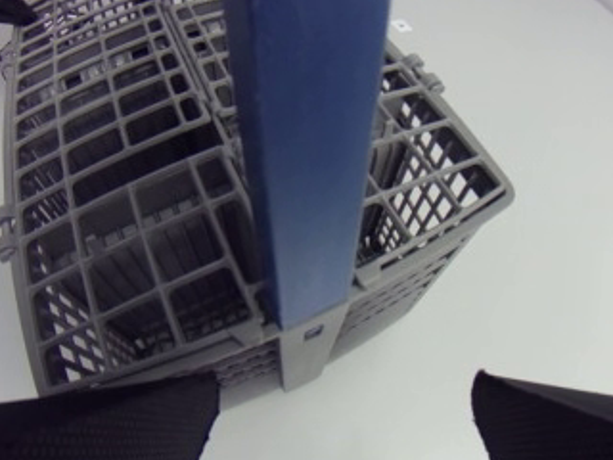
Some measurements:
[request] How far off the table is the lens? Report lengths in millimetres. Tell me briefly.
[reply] The camera is at 220 millimeters.
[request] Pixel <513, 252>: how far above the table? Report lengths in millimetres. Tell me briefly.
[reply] Its height is 0 millimeters.
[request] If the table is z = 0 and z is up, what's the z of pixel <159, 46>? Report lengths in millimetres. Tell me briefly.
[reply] It's 119 millimeters up.
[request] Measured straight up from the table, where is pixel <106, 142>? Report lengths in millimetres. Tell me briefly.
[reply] It's 117 millimeters up.
